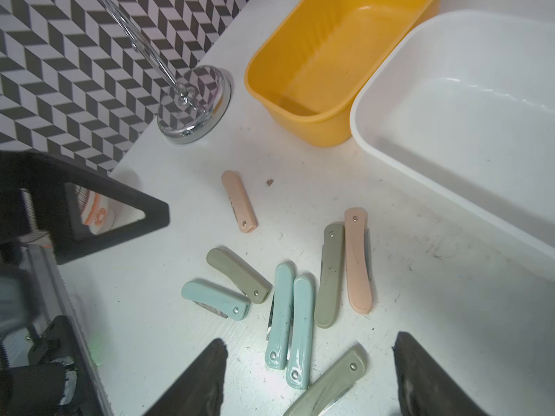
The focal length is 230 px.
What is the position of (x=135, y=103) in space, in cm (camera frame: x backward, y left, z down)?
(-48.6, 28.6, -19.6)

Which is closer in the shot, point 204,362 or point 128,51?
point 204,362

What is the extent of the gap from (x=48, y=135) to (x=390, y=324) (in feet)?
1.940

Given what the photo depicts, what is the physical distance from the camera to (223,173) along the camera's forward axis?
34.2 centimetres

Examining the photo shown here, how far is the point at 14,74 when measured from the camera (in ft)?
1.221

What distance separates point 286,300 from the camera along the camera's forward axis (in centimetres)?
24.1

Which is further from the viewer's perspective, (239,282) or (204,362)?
(239,282)

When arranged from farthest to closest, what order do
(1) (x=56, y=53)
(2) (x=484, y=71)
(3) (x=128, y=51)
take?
(3) (x=128, y=51) → (1) (x=56, y=53) → (2) (x=484, y=71)

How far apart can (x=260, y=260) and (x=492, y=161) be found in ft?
0.832

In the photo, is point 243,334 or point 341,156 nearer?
point 243,334

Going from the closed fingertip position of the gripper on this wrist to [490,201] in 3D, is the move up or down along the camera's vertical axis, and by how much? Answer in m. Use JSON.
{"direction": "up", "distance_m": 0.059}

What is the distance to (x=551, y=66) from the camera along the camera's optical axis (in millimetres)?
186

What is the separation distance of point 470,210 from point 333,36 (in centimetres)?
31.9

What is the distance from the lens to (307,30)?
35.4 cm

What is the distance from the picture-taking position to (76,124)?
1.459 feet

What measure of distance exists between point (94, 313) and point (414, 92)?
50.8cm

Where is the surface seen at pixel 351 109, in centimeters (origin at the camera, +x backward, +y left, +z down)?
(-24.0, -7.7, -9.5)

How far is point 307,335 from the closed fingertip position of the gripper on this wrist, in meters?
0.145

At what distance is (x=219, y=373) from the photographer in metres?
0.086

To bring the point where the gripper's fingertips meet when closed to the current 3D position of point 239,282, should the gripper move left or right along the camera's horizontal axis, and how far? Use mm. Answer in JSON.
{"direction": "left", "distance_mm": 51}

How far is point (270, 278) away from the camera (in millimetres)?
263

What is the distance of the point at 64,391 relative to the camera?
280mm

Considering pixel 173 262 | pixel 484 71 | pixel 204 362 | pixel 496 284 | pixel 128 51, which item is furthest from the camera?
pixel 128 51

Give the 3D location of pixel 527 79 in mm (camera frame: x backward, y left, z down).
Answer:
(-203, -225, -107)

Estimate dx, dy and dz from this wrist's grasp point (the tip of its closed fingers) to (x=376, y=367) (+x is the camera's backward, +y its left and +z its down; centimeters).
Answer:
(-10.4, -7.7, 7.6)

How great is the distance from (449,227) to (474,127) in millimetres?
106

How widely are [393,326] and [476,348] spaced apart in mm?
61
